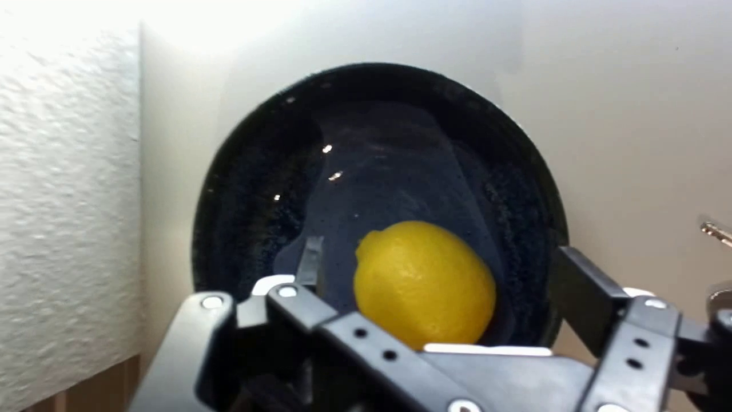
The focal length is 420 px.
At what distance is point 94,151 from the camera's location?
272mm

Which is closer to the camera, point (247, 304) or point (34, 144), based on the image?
point (247, 304)

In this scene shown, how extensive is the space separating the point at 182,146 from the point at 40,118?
0.085 meters

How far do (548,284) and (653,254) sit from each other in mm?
130

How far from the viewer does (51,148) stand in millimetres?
241

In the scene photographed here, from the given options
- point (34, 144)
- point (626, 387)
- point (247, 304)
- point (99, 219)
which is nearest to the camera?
point (626, 387)

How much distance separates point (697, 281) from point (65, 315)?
0.369 m

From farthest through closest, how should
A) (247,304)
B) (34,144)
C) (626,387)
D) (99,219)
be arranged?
(99,219), (34,144), (247,304), (626,387)

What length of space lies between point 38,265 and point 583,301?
0.878 ft

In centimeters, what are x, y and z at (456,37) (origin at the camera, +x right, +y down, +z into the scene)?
(5.7, -11.0, 27.0)

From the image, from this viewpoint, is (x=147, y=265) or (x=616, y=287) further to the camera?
(x=147, y=265)

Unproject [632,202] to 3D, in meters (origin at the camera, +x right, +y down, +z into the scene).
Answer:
(0.157, -0.003, 0.250)

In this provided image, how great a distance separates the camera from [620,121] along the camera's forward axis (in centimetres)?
25.1

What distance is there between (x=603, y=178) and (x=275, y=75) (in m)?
0.222

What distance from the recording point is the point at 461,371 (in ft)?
0.294

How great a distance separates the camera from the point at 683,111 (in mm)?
245

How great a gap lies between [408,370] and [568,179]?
215mm

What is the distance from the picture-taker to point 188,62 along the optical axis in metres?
0.304

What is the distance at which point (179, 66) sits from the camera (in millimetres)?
305

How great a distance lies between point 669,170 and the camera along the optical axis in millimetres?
246

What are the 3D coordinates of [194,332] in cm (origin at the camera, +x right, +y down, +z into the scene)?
(-3.9, 2.8, 9.5)

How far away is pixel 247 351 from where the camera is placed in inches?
4.40
